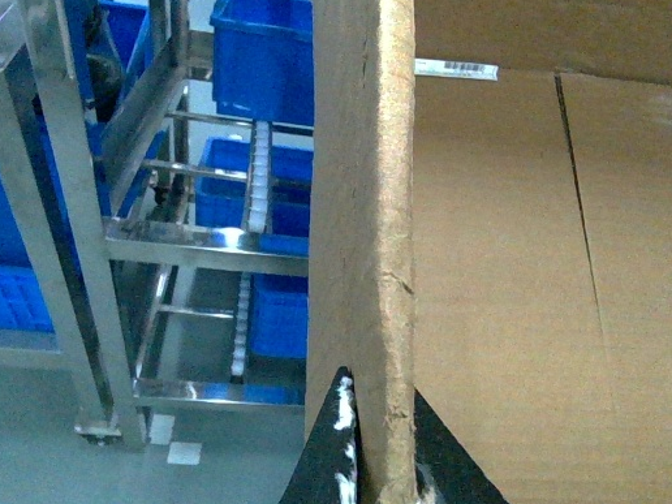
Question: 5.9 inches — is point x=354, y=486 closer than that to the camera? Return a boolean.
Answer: True

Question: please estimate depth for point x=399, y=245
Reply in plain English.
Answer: About 3.0 inches.

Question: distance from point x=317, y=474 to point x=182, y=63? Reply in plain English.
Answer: approx 48.8 inches

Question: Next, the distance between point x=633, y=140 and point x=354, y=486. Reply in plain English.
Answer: It's about 12.9 inches.

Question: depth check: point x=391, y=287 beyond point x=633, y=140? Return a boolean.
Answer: False

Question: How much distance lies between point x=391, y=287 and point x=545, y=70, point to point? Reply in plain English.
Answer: Roughly 12.2 inches.

